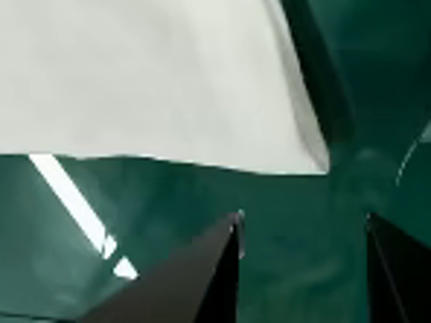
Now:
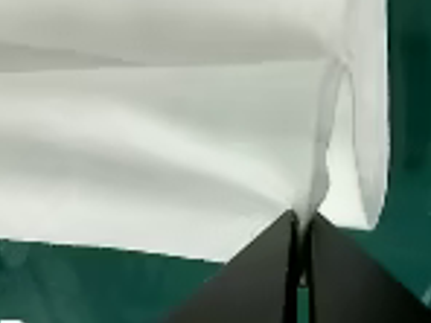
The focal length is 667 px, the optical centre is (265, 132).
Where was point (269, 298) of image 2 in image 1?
on the gripper
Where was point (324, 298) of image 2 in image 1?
on the gripper
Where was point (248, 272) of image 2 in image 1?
on the gripper
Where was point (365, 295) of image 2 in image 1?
on the gripper
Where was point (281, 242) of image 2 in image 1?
on the gripper
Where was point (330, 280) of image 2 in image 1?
on the gripper
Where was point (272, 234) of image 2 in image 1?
on the gripper
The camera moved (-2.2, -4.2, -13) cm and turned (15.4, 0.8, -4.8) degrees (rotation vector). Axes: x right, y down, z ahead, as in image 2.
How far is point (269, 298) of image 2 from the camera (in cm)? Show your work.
In image 1: it moves with the camera, so can't triangulate
Depth by eye ≈ 12.0 cm
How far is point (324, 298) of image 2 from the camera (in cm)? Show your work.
In image 1: it moves with the camera, so can't triangulate
Depth by eye ≈ 12.2 cm
